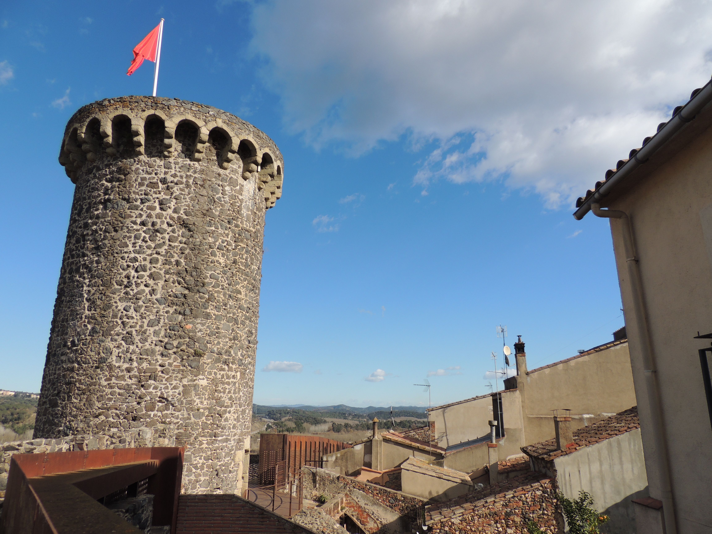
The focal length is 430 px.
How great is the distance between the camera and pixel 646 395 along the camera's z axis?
5.85 meters

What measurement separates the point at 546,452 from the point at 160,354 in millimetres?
11133

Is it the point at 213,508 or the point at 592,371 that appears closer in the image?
the point at 213,508

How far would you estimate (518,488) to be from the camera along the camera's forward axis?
461 inches

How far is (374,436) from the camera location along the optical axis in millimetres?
21344

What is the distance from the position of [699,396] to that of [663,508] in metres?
1.54

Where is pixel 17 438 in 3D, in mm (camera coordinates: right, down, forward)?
(-17947, 9098, 23016)

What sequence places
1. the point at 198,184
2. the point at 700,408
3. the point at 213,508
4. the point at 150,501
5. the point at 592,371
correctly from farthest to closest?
the point at 592,371 > the point at 198,184 > the point at 213,508 > the point at 150,501 > the point at 700,408

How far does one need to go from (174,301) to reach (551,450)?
1157cm

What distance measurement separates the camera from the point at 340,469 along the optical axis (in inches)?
840

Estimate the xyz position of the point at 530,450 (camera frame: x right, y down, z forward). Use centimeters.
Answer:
(586, 617, 1462)

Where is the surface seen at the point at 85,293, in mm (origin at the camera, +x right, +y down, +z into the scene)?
(-5706, 561, 9141)

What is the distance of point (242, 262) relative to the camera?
10391mm

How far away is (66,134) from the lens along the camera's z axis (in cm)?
1048

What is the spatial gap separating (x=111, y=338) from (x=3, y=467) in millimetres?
3434

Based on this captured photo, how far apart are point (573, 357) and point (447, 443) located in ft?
28.1

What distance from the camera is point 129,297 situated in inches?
353

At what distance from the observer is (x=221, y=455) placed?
365 inches

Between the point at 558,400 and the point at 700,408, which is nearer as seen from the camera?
the point at 700,408

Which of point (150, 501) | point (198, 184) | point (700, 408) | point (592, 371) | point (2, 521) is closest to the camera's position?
point (2, 521)

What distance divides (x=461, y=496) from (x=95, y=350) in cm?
1193

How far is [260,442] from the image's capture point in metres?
21.8

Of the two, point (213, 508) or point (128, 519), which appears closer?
point (128, 519)
